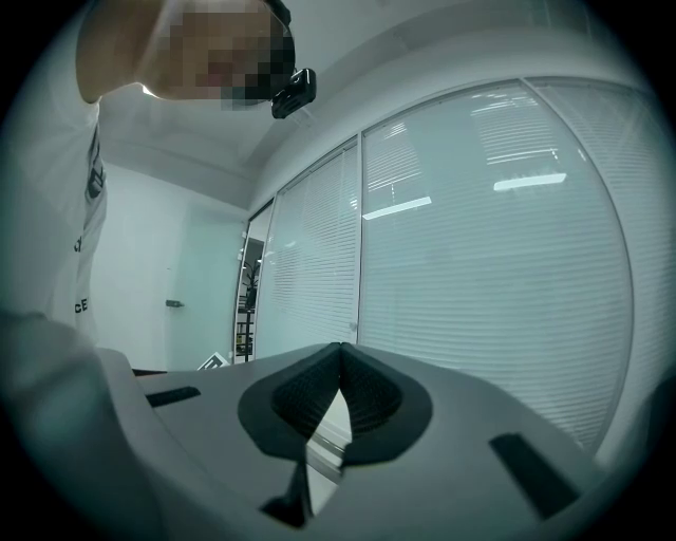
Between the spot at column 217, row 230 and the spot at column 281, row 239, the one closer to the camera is the spot at column 281, row 239.
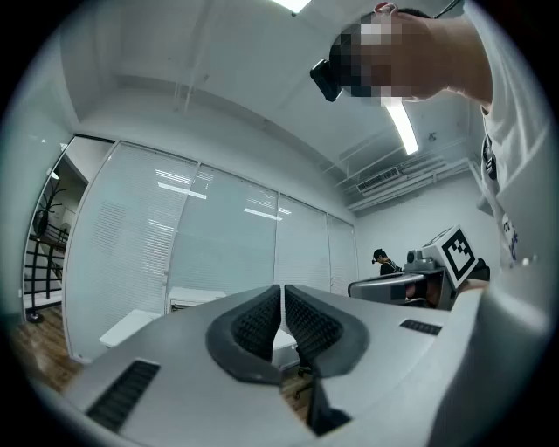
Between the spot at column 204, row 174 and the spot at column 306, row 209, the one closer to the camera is the spot at column 204, row 174.
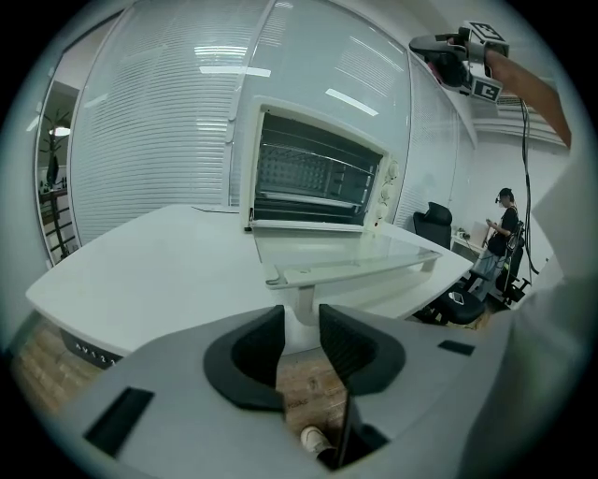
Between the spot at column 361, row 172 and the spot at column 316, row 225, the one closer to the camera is the spot at column 316, row 225.
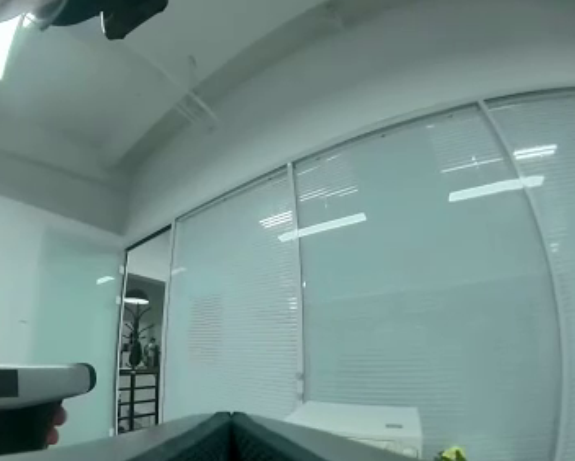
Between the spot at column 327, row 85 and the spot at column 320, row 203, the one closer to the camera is the spot at column 320, row 203.
